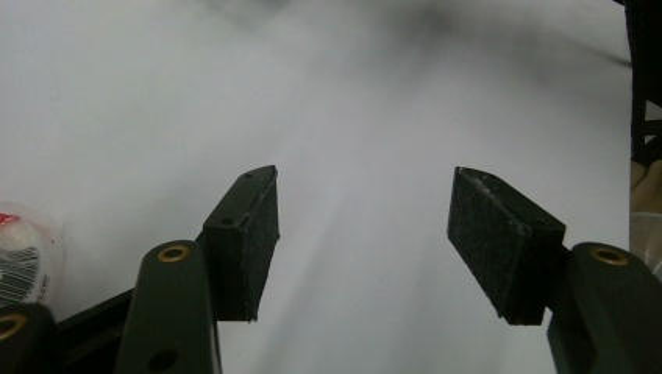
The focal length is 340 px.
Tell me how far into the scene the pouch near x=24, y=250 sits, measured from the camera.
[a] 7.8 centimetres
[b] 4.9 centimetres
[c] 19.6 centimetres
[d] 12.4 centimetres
[d] 12.4 centimetres
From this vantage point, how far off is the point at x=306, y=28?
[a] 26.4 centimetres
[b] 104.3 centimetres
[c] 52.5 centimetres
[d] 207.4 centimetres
[a] 26.4 centimetres
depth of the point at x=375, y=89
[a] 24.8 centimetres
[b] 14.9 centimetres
[a] 24.8 centimetres
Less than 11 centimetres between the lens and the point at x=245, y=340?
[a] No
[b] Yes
[a] No
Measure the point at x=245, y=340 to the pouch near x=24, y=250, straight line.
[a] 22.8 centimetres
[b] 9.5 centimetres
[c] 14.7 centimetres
[b] 9.5 centimetres
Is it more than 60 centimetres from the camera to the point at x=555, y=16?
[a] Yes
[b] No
[b] No
